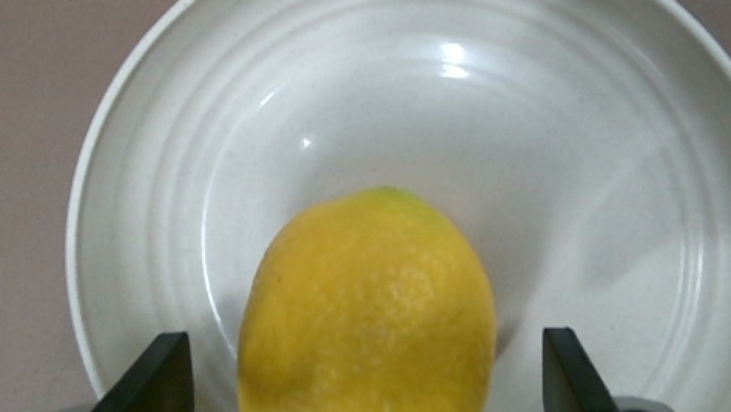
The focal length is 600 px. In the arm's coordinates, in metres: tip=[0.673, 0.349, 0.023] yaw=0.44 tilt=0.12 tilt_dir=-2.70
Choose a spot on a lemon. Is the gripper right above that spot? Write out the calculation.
Lemon: at (367, 343)
Where the gripper would land: (368, 338)
Error right in the image ≈ 0.006 m
Error up in the image ≈ 0.016 m
Image right, in the arm's axes = (cos(yaw), sin(yaw)) = (cos(0.44), sin(0.44)) = (0.905, 0.426)
Image up, in the arm's axes = (-sin(yaw), cos(yaw)) = (-0.426, 0.905)
Move = error right × image right + error up × image up = 0.006 × (0.905, 0.426) + 0.016 × (-0.426, 0.905) = (-0.001, 0.017) m
Goal = tip + move = (0.673, 0.349) + (-0.001, 0.017) = (0.672, 0.366) m
Length of the move = √((-0.001)² + 0.017²) = 0.017 m
Lined up (within 0.02 m)? 0.017 < 0.02, so yes
